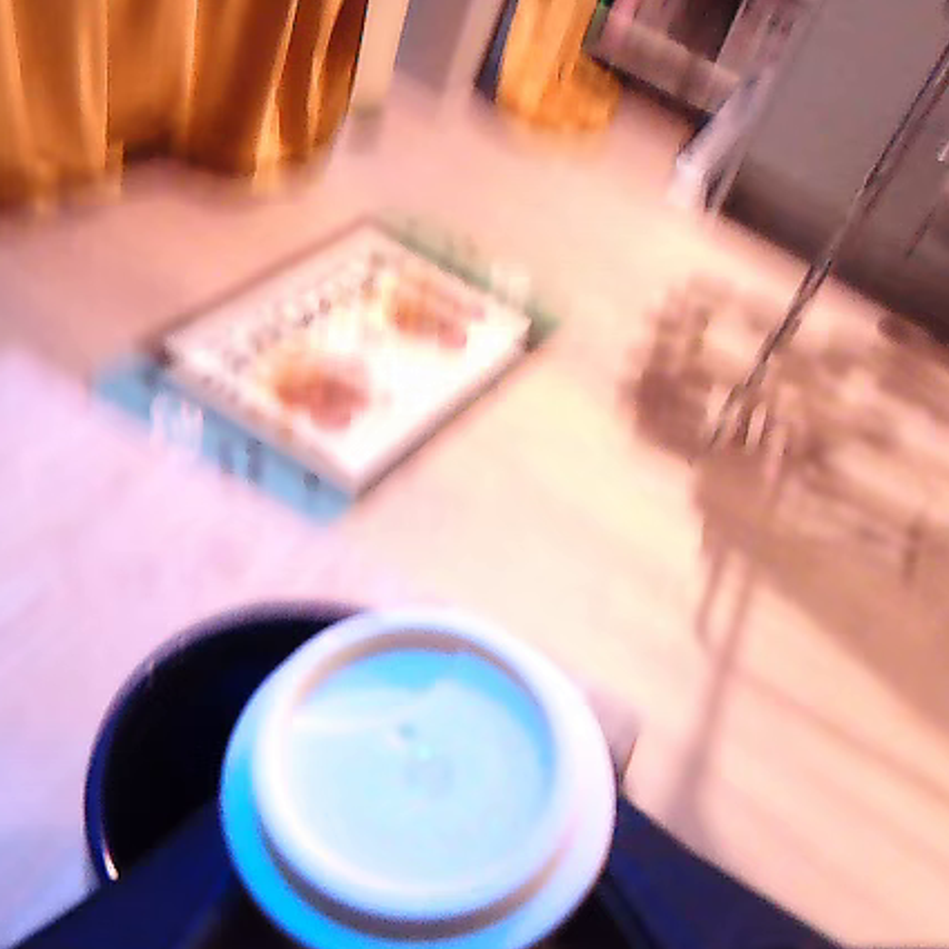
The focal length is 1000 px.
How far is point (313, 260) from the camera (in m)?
1.81
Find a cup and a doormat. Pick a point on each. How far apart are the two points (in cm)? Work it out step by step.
Cup: pixel (420, 782), depth ≈ 9.2 cm
Doormat: pixel (302, 382), depth ≈ 155.5 cm
Gap across the image ≈ 28.1 cm
Depth gap = 155.5 - 9.2 = 146.3 cm
Distance = √(gap across the image² + depth gap²) = √(28.1² + 146.3²) = 149.0 cm
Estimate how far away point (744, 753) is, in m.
1.26
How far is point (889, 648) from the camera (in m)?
1.46
